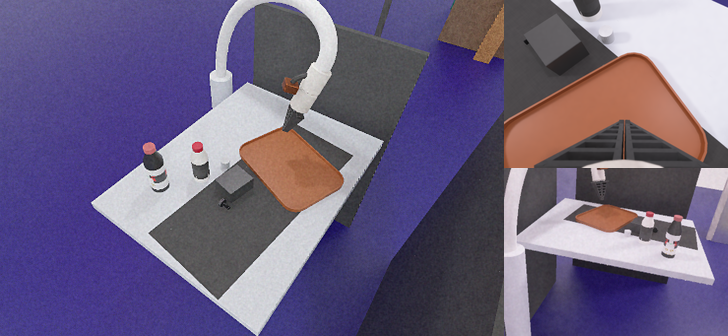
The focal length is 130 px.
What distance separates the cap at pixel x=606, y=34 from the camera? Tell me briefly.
25.6cm or so.
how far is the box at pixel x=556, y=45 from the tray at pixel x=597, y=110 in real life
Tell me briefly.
About 13.2cm, straight-line.
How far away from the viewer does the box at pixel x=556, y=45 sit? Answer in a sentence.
I'd estimate 23.8cm.
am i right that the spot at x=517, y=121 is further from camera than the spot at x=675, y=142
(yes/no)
yes
